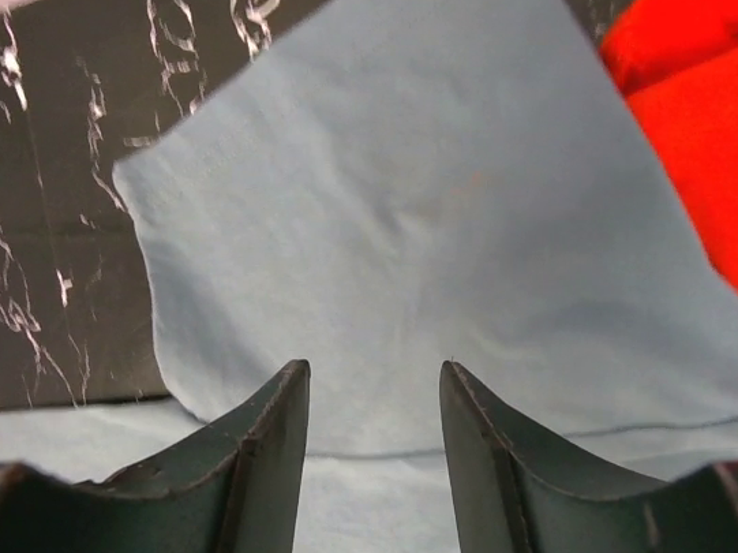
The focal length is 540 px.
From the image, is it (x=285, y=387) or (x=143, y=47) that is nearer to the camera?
(x=285, y=387)

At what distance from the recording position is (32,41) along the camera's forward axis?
252 millimetres

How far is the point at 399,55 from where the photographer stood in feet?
0.661

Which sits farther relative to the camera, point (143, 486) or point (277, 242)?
point (277, 242)

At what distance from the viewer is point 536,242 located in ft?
0.623

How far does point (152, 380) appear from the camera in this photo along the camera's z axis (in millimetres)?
250

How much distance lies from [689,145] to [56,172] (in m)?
0.264

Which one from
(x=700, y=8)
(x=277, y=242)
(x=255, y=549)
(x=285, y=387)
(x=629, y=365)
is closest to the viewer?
(x=255, y=549)

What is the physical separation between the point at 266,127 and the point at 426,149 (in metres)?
0.067

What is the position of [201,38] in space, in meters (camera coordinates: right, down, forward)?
(-0.070, -0.098, 0.226)

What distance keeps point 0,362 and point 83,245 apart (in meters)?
0.087

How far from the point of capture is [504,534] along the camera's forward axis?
7.4 cm

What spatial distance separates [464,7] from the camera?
19.4 cm

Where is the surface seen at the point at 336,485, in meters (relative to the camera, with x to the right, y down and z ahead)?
(-0.014, 0.090, 0.226)

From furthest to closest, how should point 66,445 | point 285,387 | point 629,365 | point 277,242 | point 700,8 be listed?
point 66,445 → point 277,242 → point 629,365 → point 700,8 → point 285,387

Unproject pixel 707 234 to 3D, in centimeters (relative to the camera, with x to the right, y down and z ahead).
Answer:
(10.7, -1.3, 16.6)

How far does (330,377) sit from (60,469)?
163 mm

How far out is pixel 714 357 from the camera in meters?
0.168

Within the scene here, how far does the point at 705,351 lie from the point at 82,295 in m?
0.263

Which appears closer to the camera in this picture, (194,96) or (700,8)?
(700,8)

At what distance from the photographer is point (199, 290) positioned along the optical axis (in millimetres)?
237

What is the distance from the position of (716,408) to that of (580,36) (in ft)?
0.435

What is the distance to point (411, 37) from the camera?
20.0 centimetres
